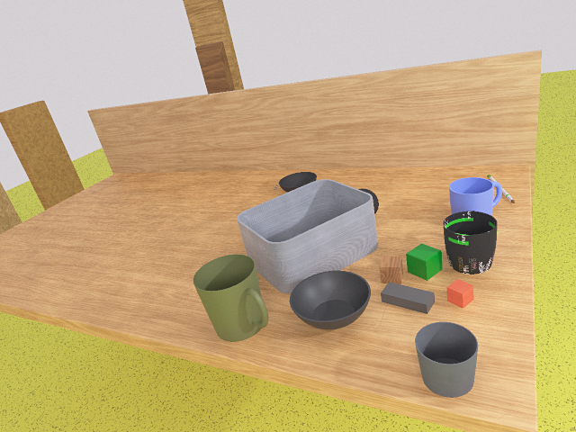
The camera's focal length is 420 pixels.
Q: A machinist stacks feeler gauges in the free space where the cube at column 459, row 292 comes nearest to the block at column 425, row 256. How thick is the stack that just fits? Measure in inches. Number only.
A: 2
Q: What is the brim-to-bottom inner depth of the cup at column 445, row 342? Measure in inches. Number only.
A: 2
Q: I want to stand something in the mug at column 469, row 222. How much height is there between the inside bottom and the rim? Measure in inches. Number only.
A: 3
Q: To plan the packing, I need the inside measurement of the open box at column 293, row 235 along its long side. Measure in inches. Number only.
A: 8
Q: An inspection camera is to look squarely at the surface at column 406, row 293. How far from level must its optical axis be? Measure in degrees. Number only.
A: 89
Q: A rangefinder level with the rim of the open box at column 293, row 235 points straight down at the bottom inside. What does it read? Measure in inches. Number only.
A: 4
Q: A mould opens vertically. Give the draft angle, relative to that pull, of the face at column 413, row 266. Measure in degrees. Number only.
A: 0
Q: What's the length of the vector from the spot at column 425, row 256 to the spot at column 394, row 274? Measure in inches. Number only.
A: 2
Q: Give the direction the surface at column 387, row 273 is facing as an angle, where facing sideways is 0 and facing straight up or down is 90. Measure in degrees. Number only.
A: 0
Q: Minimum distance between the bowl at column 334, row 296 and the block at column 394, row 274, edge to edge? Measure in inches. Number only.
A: 2
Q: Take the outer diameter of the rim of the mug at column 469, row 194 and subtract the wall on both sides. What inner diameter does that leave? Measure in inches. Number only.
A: 3
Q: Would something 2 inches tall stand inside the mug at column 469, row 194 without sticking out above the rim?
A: yes
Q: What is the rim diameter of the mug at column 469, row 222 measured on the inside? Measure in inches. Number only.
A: 3
